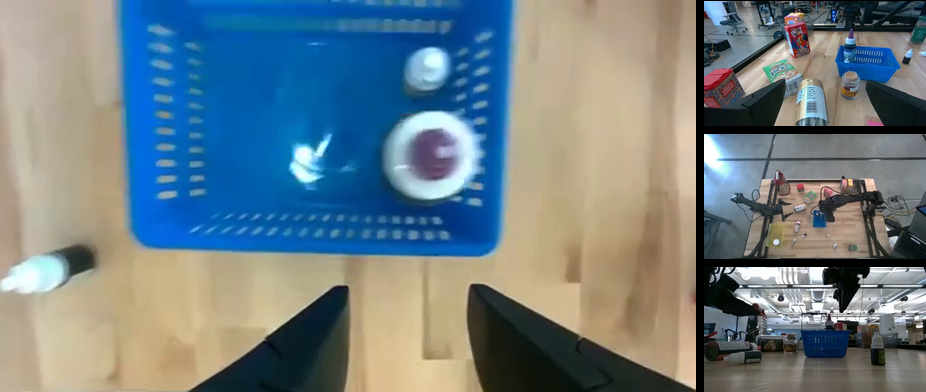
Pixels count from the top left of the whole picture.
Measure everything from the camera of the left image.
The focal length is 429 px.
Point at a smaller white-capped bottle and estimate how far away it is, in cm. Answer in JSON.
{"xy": [427, 69], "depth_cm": 17.6}
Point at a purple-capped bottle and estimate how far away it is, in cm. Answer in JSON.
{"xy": [428, 153], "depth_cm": 12.6}
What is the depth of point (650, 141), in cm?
22.7
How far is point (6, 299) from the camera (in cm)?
23.9
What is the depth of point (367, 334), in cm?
24.3
